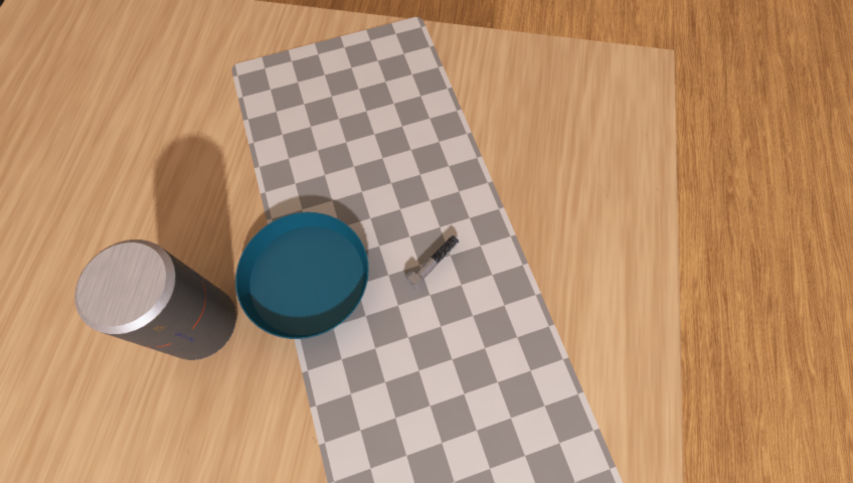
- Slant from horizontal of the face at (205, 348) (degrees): 90
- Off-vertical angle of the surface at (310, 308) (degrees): 90
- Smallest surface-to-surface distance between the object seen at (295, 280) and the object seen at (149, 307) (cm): 0.9
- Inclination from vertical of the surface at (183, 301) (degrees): 0
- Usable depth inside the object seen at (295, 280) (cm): 1.7
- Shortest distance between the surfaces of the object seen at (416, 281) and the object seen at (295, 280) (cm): 3.3
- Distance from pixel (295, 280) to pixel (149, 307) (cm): 14.2
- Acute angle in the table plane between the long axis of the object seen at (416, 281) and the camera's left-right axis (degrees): 47
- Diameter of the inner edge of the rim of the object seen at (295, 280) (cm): 11.4
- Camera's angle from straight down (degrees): 22
